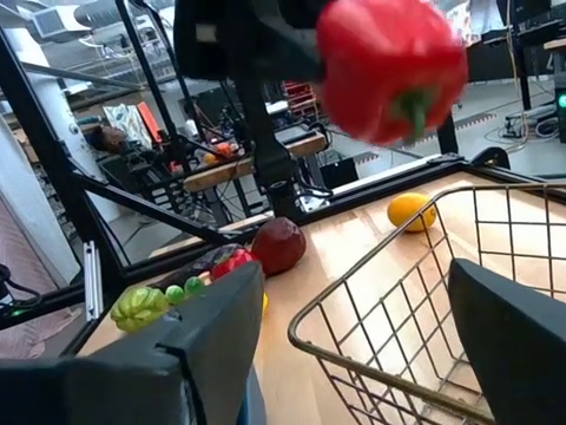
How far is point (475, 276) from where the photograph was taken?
3.43 inches

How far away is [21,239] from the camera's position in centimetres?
298.2

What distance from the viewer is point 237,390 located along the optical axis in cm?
8.4

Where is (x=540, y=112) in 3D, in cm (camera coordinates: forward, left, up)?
(353.5, -255.6, 99.2)

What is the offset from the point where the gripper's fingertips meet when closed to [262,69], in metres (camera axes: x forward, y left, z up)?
(0.153, 0.035, 0.115)

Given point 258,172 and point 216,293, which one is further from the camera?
point 258,172

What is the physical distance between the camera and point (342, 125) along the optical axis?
22.4 centimetres

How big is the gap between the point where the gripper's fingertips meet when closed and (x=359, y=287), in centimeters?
37.6

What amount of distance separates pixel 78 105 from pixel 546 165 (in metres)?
4.529

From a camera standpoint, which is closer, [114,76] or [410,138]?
[410,138]

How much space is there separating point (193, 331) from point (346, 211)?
0.688 meters

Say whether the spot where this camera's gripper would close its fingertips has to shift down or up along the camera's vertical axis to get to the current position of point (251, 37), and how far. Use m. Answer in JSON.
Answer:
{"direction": "up", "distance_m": 0.135}

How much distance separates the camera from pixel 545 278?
1.181 ft

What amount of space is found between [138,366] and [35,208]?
3784 millimetres

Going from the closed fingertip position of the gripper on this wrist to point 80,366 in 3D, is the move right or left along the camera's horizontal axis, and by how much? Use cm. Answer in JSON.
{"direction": "left", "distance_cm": 4.1}

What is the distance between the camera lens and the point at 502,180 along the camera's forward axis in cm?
62.0

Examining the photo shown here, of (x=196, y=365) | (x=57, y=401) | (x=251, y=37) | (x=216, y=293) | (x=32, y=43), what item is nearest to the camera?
(x=57, y=401)

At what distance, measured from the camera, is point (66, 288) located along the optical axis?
2.594 ft

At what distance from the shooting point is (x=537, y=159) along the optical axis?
9.845 ft

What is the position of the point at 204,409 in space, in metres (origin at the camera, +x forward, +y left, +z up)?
(0.066, 0.013, -0.033)

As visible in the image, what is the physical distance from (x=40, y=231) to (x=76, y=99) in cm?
171.2

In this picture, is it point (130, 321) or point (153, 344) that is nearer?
point (153, 344)

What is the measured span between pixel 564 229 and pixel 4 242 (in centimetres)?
325.8

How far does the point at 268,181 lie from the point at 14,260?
2.774m

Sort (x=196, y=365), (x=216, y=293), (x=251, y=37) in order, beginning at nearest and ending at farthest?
(x=196, y=365), (x=216, y=293), (x=251, y=37)

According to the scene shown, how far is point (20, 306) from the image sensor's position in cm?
75.9

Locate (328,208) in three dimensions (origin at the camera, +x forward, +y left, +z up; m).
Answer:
(0.749, -0.091, 0.008)
